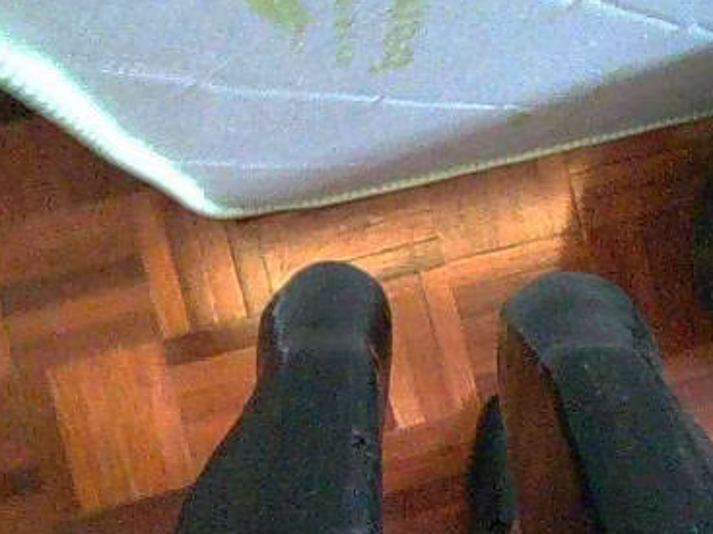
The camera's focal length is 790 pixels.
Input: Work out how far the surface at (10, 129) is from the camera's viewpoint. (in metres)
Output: 0.666 m
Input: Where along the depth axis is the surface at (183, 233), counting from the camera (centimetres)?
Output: 66.2 cm
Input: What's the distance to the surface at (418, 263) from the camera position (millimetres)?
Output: 662 mm
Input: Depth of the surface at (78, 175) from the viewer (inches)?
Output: 26.1 in
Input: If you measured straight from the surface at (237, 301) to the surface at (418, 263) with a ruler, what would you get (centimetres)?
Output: 15.4 cm
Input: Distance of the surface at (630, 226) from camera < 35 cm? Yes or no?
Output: no
